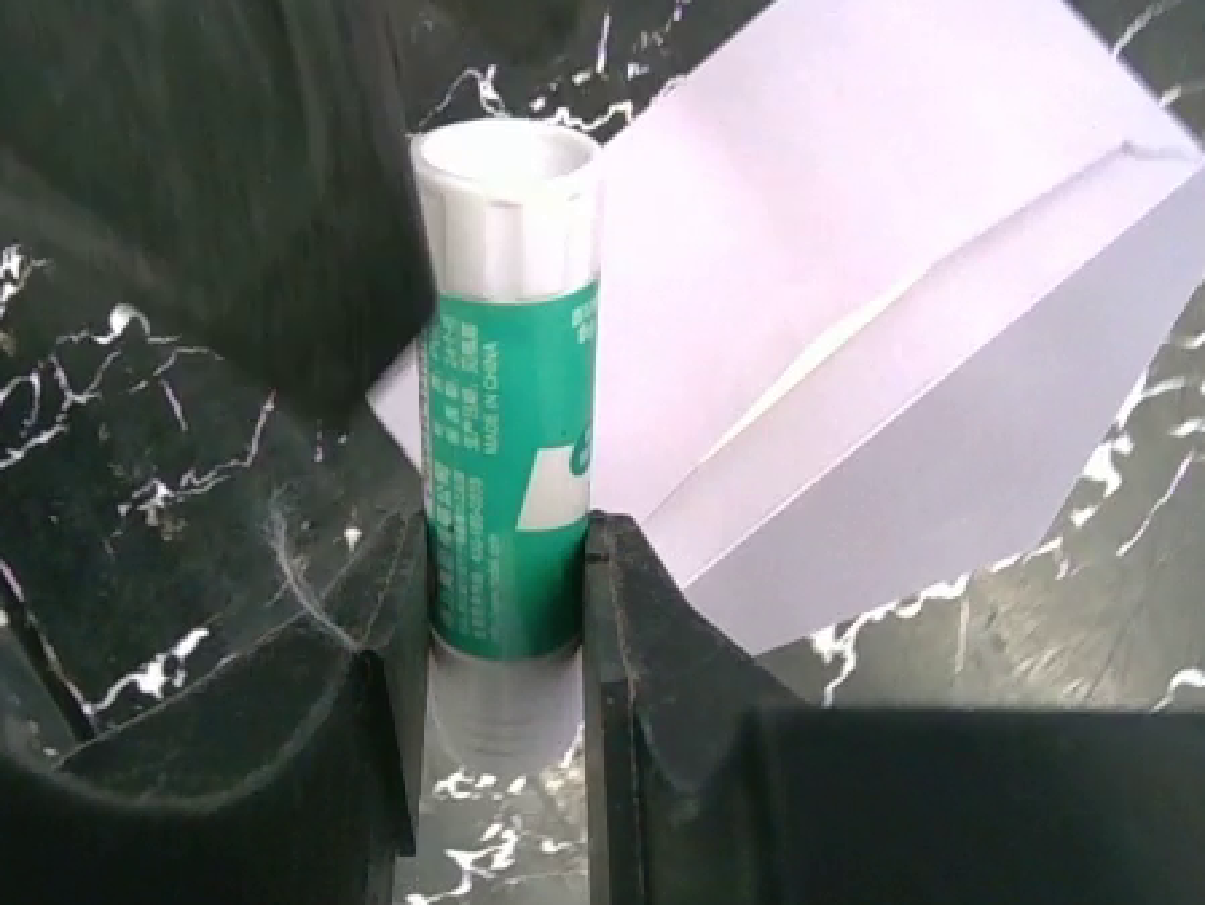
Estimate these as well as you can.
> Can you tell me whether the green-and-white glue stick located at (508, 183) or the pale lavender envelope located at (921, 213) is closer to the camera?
The green-and-white glue stick
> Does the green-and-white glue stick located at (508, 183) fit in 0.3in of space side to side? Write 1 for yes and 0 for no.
0
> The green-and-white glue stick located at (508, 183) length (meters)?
0.059m
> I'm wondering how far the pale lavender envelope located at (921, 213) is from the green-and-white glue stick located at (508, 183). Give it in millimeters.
234mm
